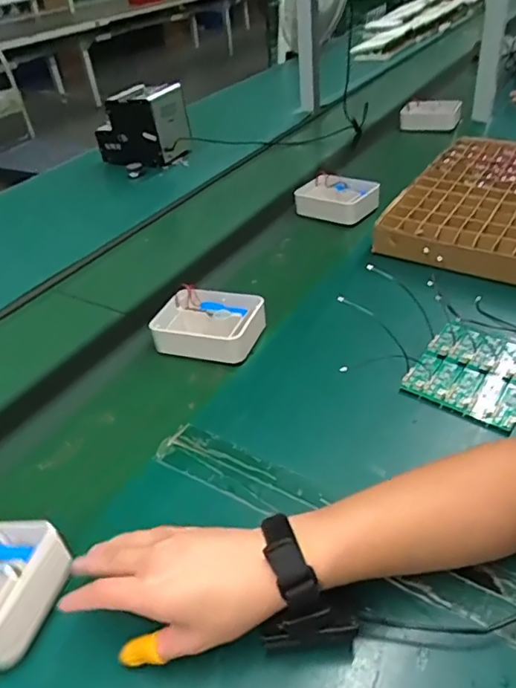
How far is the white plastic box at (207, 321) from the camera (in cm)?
72.3
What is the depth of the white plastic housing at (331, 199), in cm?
98.9
